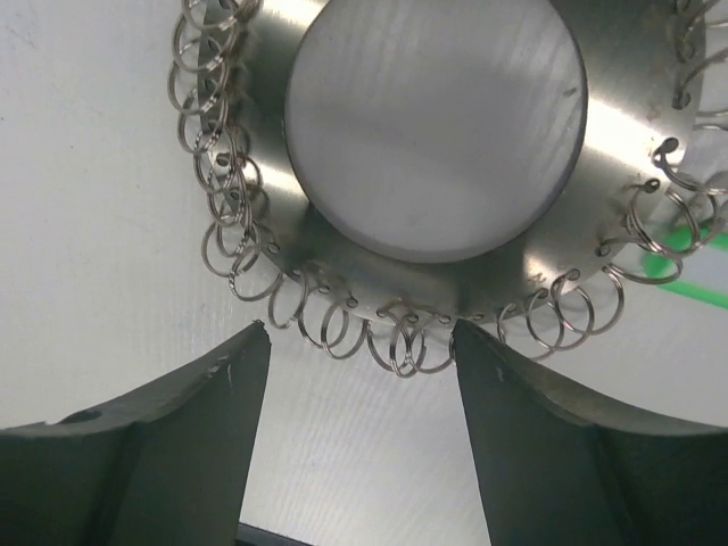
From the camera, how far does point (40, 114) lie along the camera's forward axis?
14.7 cm

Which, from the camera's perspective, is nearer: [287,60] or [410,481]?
[287,60]

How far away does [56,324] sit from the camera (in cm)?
19.6

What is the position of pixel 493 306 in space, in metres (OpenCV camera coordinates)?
(0.045, 0.010, 0.156)

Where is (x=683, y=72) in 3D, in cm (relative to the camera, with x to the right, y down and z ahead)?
(8.3, -5.4, 11.4)

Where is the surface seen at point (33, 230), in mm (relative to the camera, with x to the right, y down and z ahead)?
(-130, -19, 172)

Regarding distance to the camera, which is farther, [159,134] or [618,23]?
[159,134]

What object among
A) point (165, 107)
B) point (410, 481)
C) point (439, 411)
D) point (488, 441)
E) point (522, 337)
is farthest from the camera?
point (410, 481)

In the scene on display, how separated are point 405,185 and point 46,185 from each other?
5.17 inches

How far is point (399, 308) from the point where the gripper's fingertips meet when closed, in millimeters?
20

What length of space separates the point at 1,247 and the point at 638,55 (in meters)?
0.232

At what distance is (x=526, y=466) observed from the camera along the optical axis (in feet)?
0.281

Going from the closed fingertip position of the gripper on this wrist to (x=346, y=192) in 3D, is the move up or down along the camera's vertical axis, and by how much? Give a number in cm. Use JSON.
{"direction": "up", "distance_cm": 4.6}

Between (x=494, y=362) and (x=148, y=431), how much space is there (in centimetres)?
7.5

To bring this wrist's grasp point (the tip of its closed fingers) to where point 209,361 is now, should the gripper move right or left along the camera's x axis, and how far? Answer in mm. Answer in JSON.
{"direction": "left", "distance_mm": 36}

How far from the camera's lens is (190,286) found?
6.81 inches

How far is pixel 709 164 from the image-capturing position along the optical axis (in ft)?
0.408

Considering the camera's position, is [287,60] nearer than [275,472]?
Yes

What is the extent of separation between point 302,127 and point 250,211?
0.112 ft

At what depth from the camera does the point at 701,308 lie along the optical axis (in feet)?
0.478

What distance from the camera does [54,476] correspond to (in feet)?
0.163

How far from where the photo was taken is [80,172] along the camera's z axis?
156 mm

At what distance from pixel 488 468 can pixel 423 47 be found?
4.42 inches

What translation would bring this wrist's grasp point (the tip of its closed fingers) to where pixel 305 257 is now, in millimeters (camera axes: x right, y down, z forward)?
(-20, -25, 9)

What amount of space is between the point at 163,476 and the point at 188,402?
0.045ft

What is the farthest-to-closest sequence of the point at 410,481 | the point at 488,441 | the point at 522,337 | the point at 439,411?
the point at 410,481 > the point at 439,411 > the point at 522,337 > the point at 488,441

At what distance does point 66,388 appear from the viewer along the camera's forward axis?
0.713 feet
